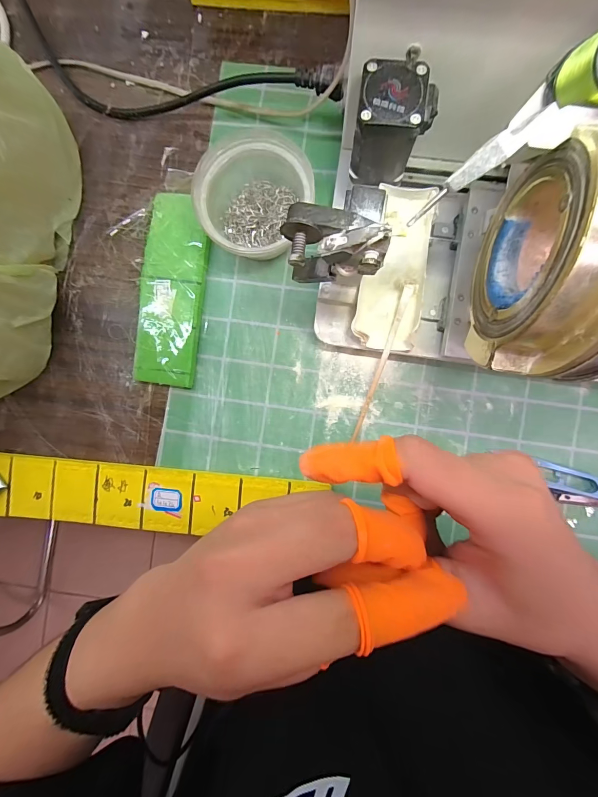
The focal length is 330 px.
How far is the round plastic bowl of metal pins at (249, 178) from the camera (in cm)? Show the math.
Edge pixels: (258, 128), (258, 261)
Real size ≈ 11.9 cm
Size in the image = 261 - 128 = 133 px
Distance = focal length * real size / size in the image = 330 * 11.9 / 133 = 29.5 cm
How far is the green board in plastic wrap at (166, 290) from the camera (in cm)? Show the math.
Edge pixels: (182, 193), (160, 385)
Real size ≈ 18.6 cm
Size in the image = sqrt((182 - 160)^2 + (385 - 193)^2) = 193 px
Distance = focal length * real size / size in the image = 330 * 18.6 / 193 = 31.8 cm
